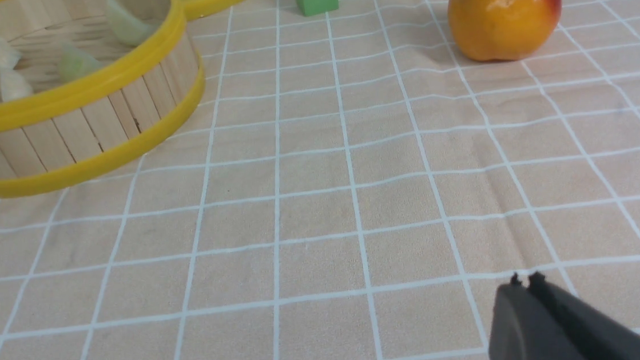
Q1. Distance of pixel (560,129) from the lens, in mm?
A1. 337 mm.

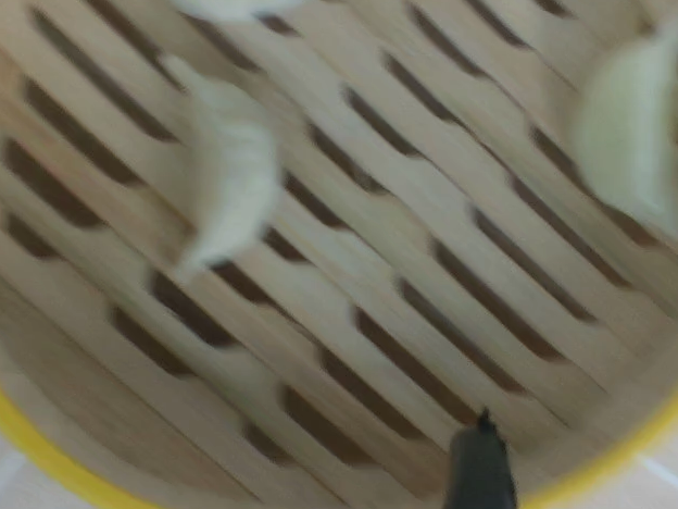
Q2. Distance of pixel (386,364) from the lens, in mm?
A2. 256 mm.

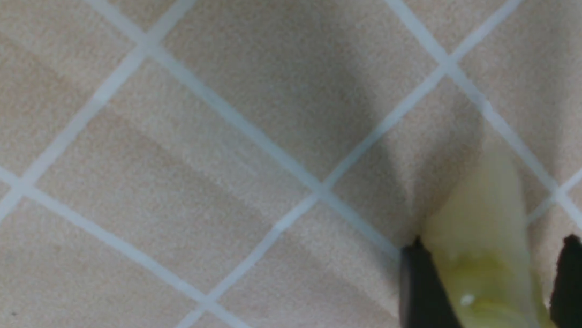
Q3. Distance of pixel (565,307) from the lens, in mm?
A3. 107 mm.

